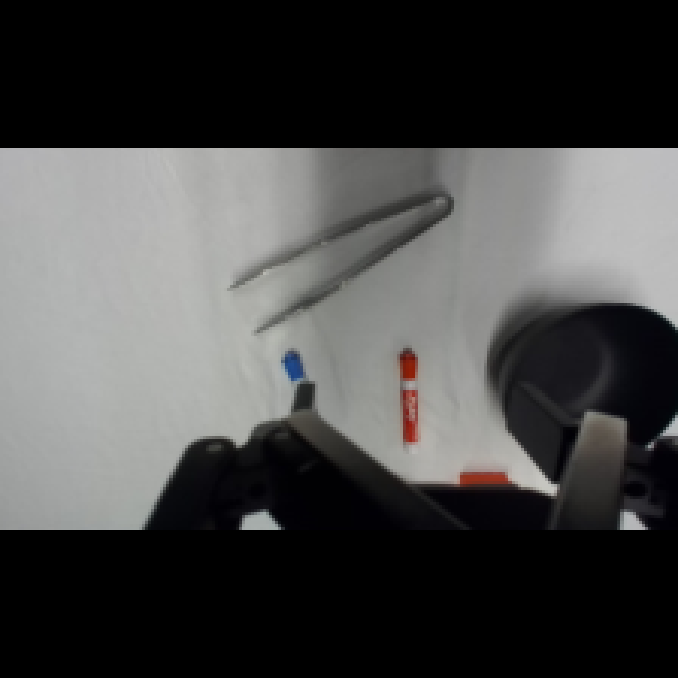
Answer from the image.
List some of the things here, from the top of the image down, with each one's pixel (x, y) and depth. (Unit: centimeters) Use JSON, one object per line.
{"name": "metal tongs", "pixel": [440, 204], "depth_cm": 36.3}
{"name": "black bowl", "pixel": [615, 358], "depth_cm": 40.6}
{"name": "red marker", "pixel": [407, 361], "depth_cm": 40.6}
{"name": "blue marker", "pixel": [292, 361], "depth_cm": 40.3}

